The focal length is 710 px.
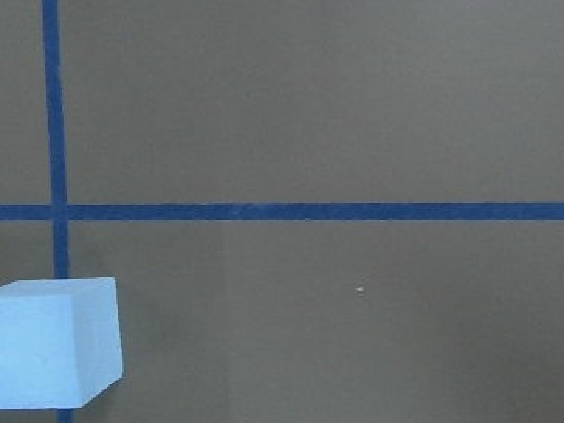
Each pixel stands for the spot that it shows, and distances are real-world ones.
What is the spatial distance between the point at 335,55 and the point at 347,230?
0.101m

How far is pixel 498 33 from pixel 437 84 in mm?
43

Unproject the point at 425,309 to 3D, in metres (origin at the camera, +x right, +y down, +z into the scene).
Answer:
(0.082, 0.055, 0.405)

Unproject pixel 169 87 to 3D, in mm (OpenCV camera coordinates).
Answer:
(-66, -73, 423)

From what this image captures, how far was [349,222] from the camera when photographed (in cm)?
40.9

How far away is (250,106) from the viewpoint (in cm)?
41.5

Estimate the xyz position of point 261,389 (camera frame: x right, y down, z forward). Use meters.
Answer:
(-0.012, 0.104, 0.424)

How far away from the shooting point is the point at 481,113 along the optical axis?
0.393 metres

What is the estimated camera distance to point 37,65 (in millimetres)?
436

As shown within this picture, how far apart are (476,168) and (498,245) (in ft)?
0.148

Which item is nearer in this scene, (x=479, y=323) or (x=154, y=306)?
(x=479, y=323)

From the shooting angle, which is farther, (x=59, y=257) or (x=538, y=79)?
(x=59, y=257)

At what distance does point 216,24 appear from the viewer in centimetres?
41.5

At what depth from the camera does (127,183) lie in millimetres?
431

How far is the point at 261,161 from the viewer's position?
416mm

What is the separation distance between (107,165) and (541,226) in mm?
254

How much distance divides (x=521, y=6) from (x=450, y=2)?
0.128 ft

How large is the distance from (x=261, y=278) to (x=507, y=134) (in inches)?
6.41

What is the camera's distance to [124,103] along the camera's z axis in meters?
0.428

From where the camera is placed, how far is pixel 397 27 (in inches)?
15.65

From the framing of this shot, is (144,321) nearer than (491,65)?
No
